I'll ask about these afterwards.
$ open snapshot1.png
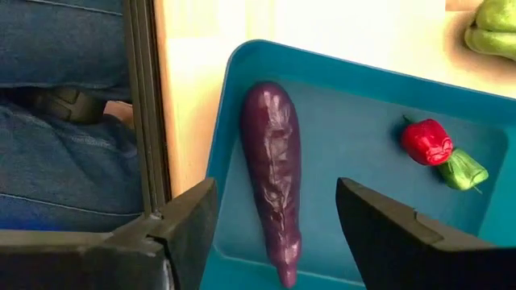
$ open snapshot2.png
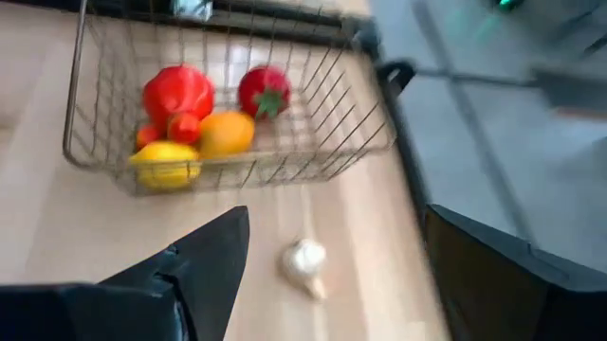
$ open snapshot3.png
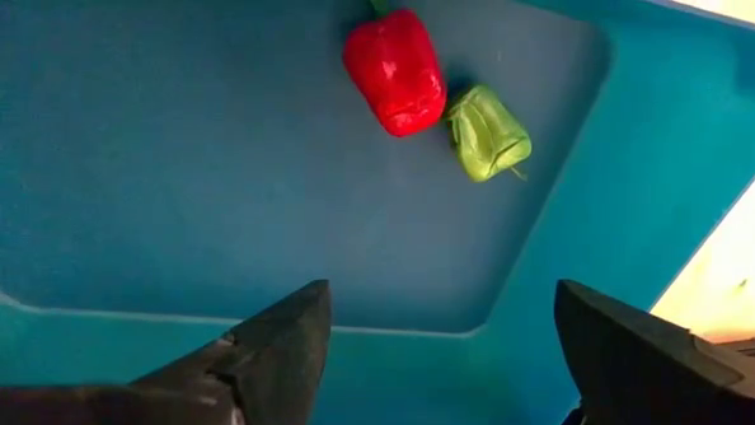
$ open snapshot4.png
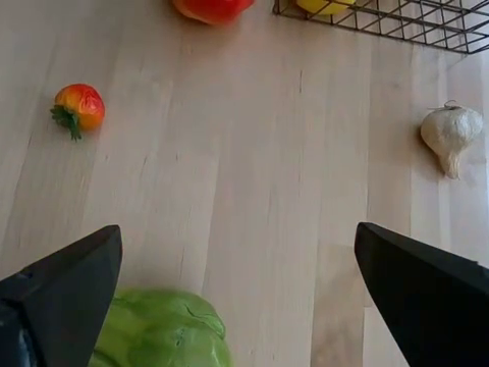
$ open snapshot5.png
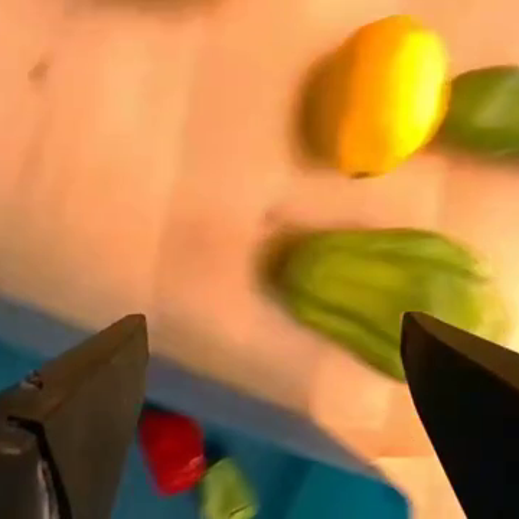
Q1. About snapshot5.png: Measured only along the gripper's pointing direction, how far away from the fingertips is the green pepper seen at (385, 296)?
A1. 86 mm in the pointing direction.

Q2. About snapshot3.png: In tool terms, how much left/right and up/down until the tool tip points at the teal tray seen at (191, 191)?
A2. Needs 101 mm left and 10 mm up to point at the teal tray seen at (191, 191).

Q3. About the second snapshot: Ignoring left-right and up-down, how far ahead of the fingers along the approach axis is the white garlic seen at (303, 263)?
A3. Around 166 mm forward.

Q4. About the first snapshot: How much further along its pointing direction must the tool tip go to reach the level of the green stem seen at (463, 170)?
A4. Estimated 91 mm.

